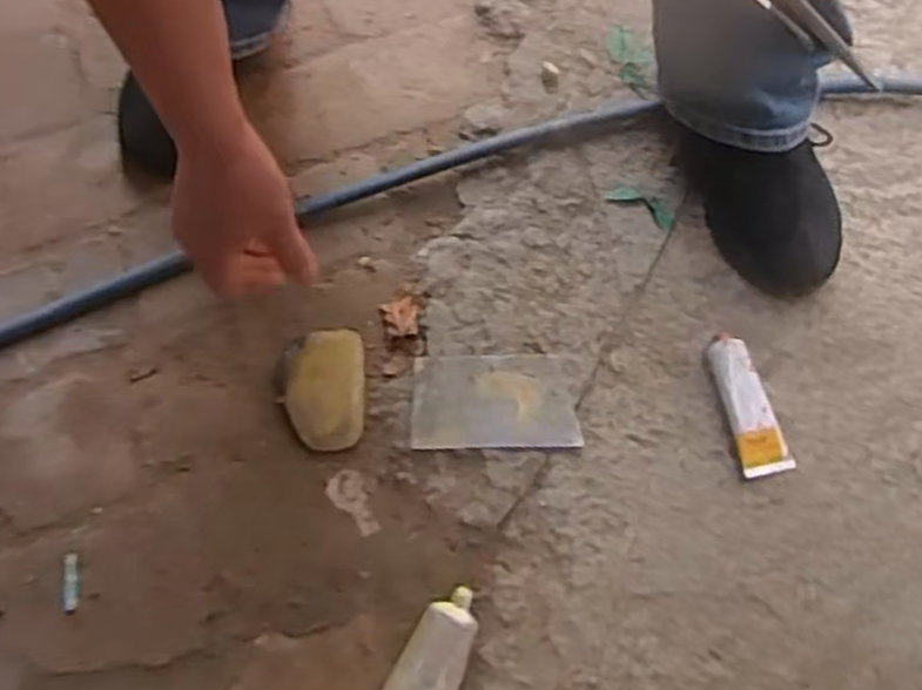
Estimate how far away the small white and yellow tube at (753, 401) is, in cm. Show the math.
Opposite edges: (715, 339), (771, 476)
Actual size ≈ 11.3 cm
Size in the image = √((771 − 715)² + (476 − 339)²) = 148 px
Focal length ≈ 860 px
Distance from the camera = focal length × actual size ÷ size in the image = 860 × 11.3 ÷ 148 = 65.7 cm
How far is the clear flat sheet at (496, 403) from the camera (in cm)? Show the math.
Opposite edges: (410, 404), (574, 404)
Actual size ≈ 12.7 cm
Size in the image = 574 − 410 = 164 px
Distance from the camera = focal length × actual size ÷ size in the image = 860 × 12.7 ÷ 164 = 66.6 cm
